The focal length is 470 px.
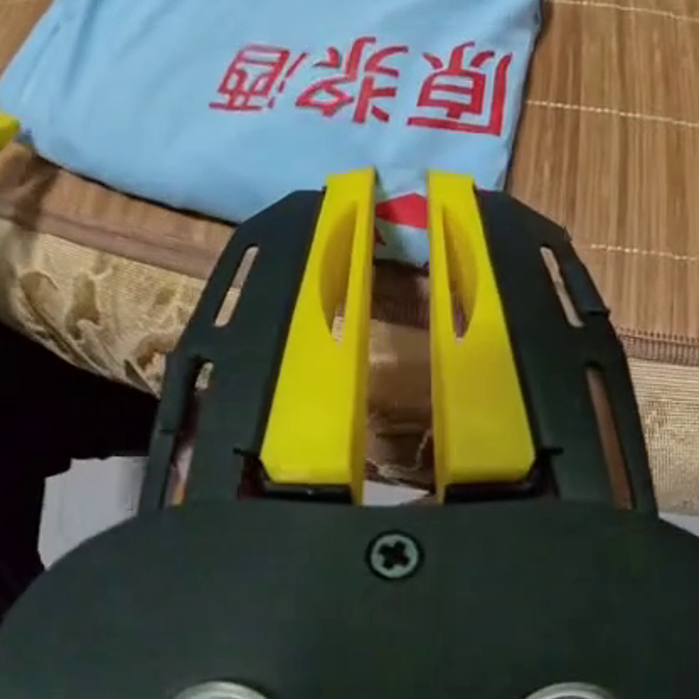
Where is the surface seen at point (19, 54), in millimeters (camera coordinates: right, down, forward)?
(-320, -238, 316)

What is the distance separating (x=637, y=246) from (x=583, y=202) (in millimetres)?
40

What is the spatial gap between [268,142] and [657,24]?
27.9 centimetres

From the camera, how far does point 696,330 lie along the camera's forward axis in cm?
21.6

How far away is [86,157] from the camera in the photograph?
0.291 metres

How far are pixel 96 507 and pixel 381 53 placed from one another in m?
1.351

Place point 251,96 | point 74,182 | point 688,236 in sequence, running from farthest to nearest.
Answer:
1. point 74,182
2. point 251,96
3. point 688,236

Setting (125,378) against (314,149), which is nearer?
(314,149)

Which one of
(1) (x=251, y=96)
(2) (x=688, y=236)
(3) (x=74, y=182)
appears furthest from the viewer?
(3) (x=74, y=182)

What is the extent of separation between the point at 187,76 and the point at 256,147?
0.087 meters

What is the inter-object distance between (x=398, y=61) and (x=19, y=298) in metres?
0.360

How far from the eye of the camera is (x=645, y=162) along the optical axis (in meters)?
0.223

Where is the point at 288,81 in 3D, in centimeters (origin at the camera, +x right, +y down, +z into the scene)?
(-4.1, -16.0, 25.3)

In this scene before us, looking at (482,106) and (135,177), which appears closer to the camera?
(482,106)

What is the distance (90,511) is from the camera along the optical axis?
120.8 cm

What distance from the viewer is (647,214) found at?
0.223m

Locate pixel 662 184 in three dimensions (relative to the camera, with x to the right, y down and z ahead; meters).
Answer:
(0.183, -0.085, 0.220)

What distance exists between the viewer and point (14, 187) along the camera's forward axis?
1.094 ft

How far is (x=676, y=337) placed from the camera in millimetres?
219

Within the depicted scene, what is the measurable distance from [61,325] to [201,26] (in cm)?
25.8

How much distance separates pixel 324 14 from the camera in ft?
0.820

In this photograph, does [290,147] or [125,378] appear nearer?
[290,147]

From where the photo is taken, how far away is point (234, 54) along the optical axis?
0.265 metres
